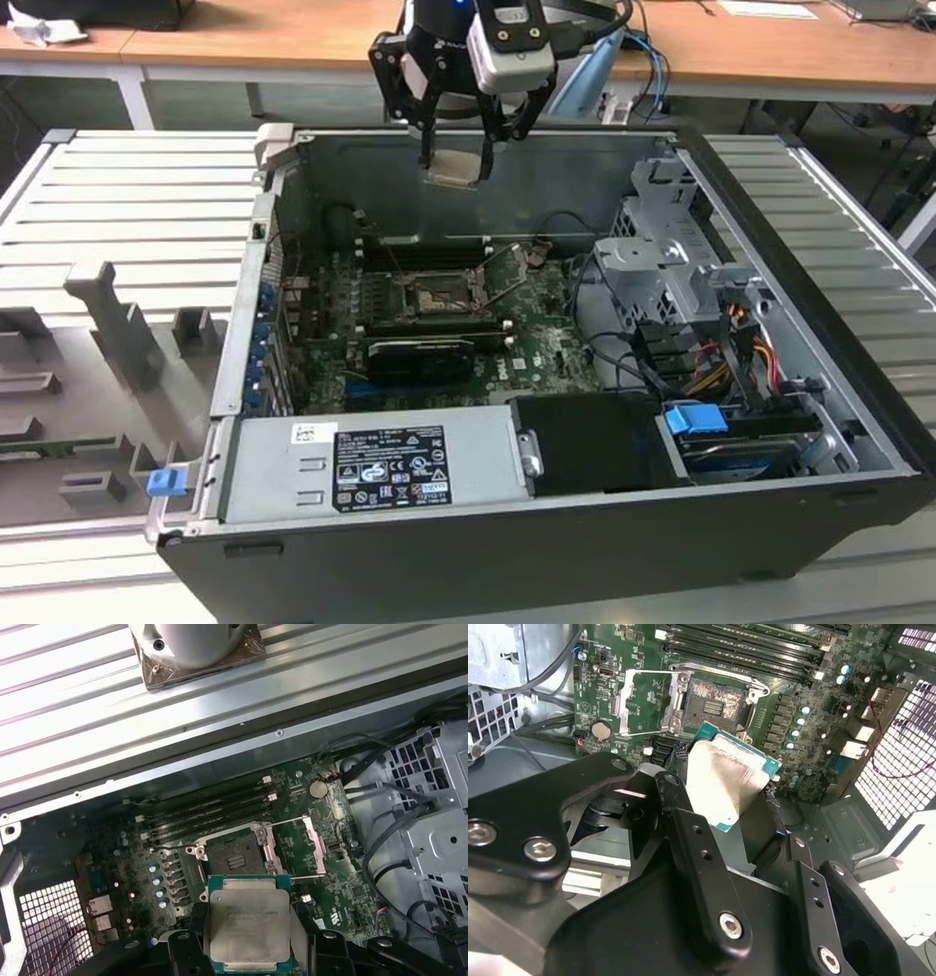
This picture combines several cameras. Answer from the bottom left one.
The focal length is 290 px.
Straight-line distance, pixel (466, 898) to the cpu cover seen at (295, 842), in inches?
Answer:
6.8in
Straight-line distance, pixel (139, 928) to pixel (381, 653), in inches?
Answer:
17.4in
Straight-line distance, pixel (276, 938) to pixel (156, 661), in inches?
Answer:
13.7in
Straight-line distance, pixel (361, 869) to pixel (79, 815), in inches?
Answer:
11.9in
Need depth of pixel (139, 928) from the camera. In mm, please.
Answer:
324mm
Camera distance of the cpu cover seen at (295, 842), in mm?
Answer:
330mm
